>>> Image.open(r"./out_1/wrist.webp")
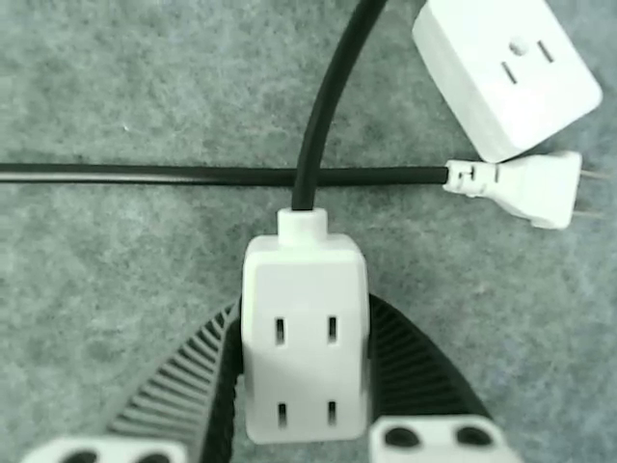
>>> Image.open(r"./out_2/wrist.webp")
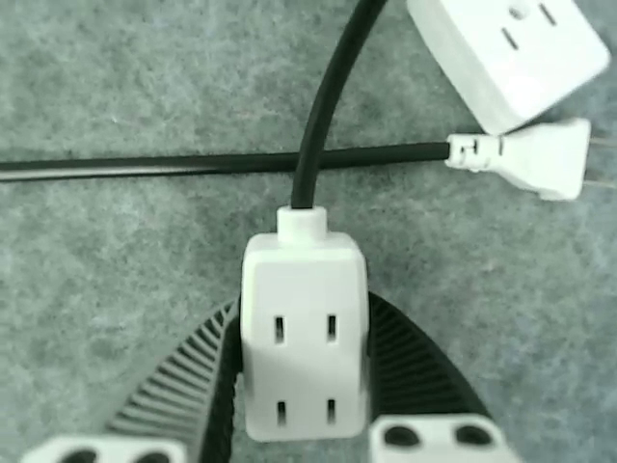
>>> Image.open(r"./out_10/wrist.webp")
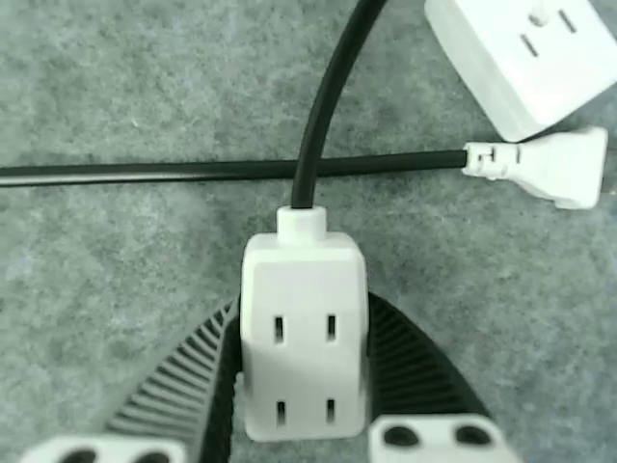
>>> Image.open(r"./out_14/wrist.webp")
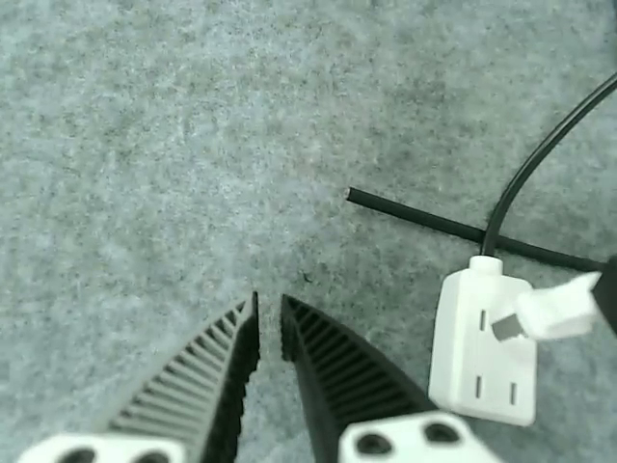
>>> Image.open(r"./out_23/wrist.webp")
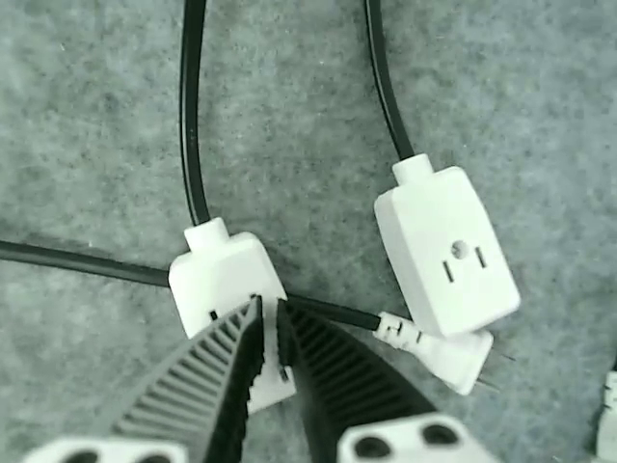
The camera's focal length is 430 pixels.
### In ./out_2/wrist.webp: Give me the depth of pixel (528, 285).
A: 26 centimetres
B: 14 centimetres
B

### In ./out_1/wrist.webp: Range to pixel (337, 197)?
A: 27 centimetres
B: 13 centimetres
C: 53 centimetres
B

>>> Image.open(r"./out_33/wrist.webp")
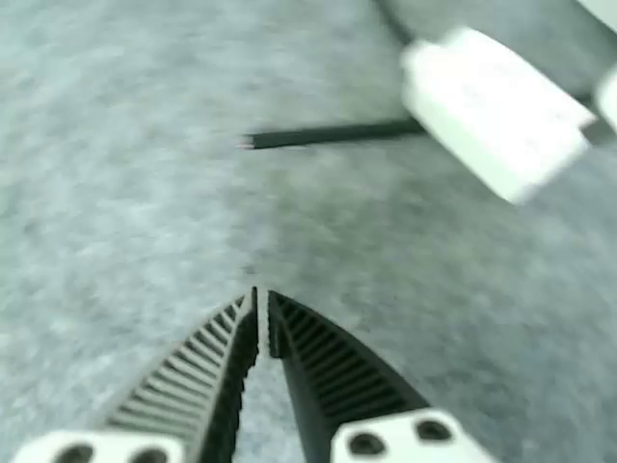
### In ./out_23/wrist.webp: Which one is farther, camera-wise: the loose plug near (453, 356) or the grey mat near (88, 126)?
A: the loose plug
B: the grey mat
A

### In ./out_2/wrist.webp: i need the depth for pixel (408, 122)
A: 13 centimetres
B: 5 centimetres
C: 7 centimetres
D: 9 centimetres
A

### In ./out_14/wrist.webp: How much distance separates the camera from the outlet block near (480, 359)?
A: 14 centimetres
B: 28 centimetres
A

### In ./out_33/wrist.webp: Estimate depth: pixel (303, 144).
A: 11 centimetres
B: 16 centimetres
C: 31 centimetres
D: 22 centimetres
B

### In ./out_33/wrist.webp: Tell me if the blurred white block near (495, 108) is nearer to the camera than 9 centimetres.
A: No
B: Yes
A

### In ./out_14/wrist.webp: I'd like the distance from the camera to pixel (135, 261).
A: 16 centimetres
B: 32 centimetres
A

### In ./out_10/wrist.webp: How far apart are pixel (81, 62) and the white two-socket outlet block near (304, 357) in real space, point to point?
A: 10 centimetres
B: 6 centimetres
A

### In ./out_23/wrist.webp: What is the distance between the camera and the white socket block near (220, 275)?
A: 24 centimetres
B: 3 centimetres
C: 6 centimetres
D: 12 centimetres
D

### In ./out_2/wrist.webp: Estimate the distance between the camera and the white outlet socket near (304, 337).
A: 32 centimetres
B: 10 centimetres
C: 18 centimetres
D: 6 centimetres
B

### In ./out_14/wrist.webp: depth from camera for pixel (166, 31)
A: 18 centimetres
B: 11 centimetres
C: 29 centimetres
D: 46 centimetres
A

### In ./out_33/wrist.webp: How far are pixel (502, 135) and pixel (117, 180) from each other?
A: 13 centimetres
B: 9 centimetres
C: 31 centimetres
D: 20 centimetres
A

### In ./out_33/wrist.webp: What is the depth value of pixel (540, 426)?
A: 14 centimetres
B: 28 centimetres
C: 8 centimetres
A

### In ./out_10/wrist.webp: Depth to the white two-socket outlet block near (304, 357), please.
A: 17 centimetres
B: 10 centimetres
B

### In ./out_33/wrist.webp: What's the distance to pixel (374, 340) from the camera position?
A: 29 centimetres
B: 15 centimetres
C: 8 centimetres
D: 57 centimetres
B

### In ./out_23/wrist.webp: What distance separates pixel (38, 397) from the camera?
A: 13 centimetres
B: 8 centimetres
A

